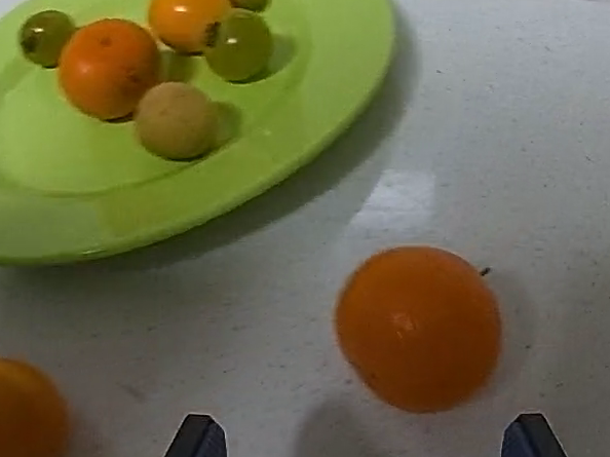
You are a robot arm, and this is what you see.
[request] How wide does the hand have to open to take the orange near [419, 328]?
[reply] Approximately 3.9 centimeters.
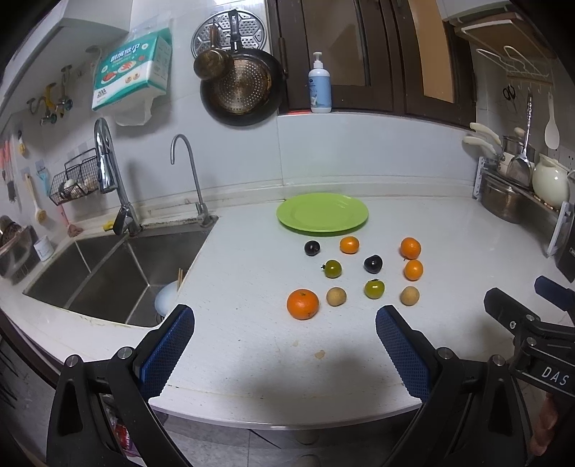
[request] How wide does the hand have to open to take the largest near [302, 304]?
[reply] Approximately 4.3 centimeters.
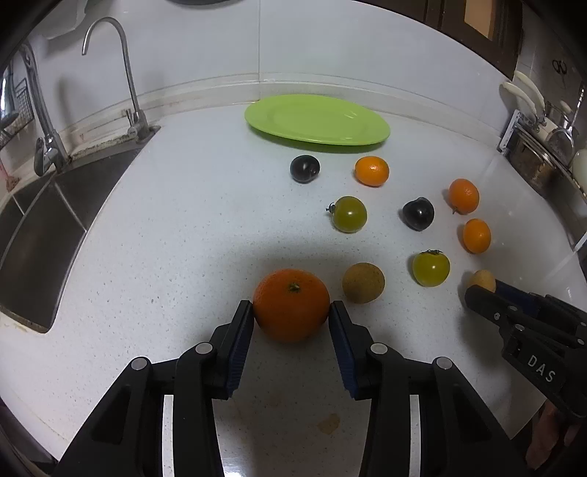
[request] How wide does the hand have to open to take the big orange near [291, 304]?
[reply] Approximately 3.8 centimeters.
